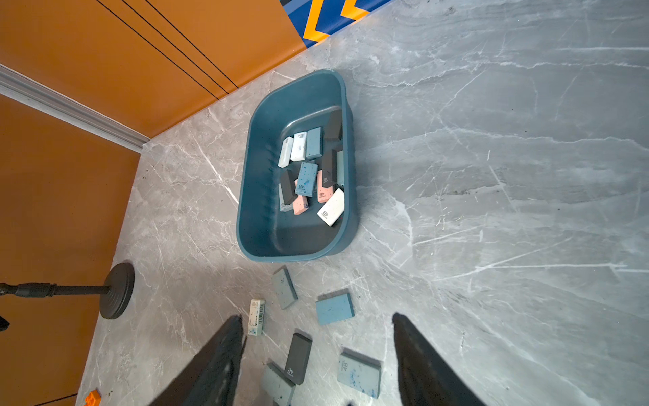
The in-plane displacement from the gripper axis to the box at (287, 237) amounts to 0.046 meters to the left and 0.112 meters down.
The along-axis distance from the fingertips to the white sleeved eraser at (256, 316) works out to 0.153 meters.
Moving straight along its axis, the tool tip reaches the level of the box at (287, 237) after 0.217 meters.
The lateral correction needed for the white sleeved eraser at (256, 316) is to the left.
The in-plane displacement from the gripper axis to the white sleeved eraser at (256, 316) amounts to 0.087 meters to the left and 0.193 meters down.
